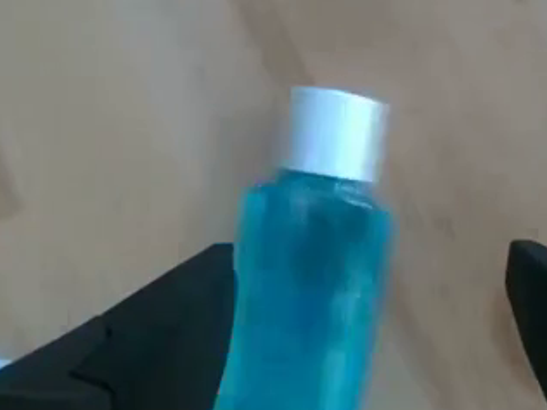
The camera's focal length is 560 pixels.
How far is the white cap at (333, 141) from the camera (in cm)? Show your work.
Actual size ≈ 2.0 cm
Edges: (328, 175), (341, 92)
Size in the image = √((341 − 328)² + (175 − 92)²) = 84 px
Distance from the camera = focal length × actual size ÷ size in the image = 560 × 2.0 ÷ 84 = 13.3 cm
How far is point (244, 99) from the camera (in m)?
0.155
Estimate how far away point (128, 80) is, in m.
0.162
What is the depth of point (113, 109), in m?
0.162
